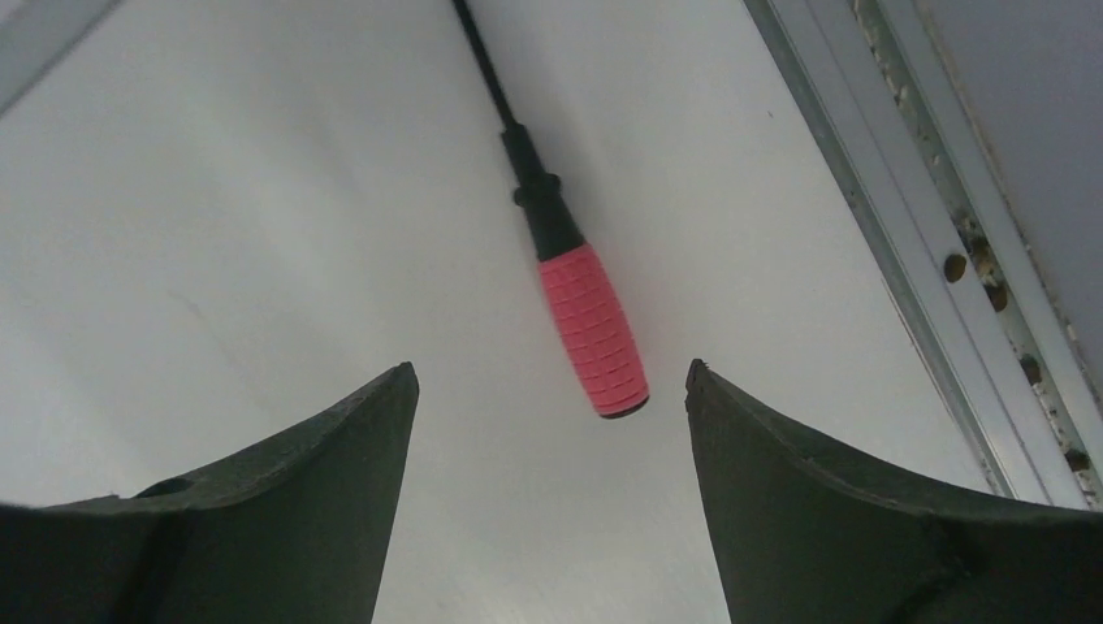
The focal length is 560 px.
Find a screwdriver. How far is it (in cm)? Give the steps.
Location: (591, 324)
Edge pixels: (465, 36), (630, 412)
Span in the image = sqrt((630 - 465)^2 + (412 - 36)^2) = 411 px
True span ≈ 13.2 cm
Depth = focal length * true span / span in the image = 560 * 13.2 / 411 = 18.0 cm
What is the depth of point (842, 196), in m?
0.176
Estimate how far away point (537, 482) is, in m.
0.218
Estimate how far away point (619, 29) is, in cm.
17.2
